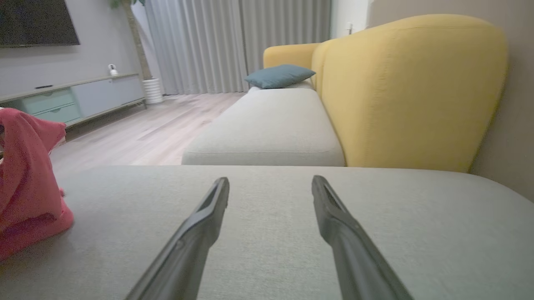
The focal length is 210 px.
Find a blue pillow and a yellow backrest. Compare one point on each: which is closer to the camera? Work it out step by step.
Blue pillow: pixel (275, 77), depth ~ 164.0 cm
Yellow backrest: pixel (412, 75), depth ~ 45.0 cm
Depths: 45.0 < 164.0
Closer to the camera: yellow backrest
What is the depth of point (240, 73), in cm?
362.7
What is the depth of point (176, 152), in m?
1.540
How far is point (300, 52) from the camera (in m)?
2.567
